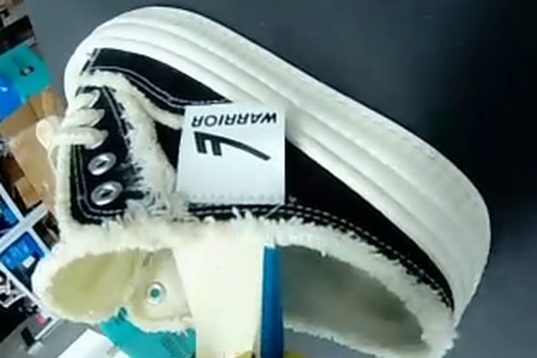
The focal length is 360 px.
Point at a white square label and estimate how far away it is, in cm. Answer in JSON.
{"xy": [232, 140], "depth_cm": 11.6}
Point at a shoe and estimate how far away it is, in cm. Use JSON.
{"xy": [381, 225], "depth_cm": 10.6}
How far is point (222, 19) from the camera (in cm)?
14.6
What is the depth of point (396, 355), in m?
0.12
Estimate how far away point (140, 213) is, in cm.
10.4
